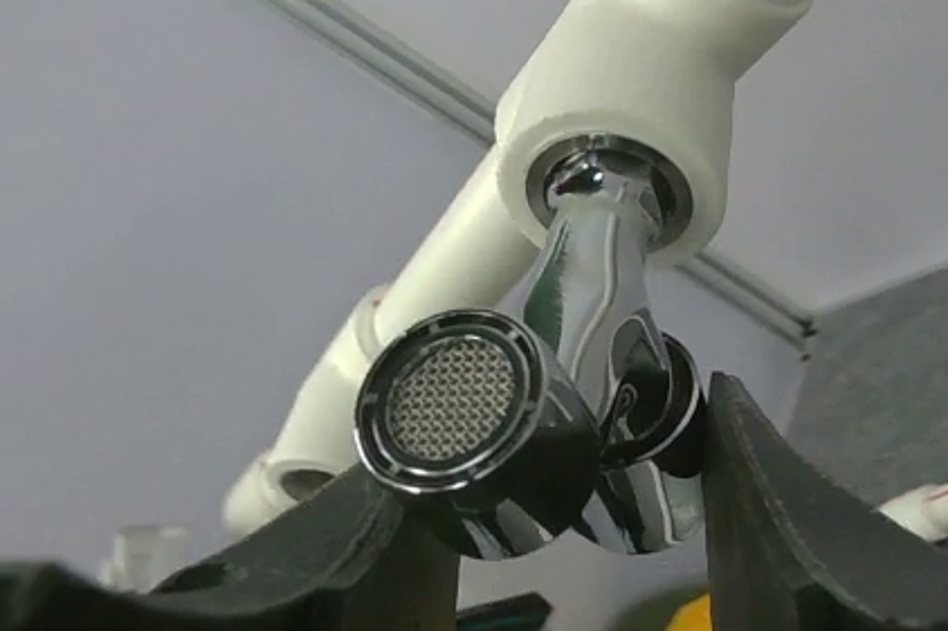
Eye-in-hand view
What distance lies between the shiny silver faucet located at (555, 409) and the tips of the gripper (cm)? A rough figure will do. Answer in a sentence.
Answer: It measures 5 centimeters.
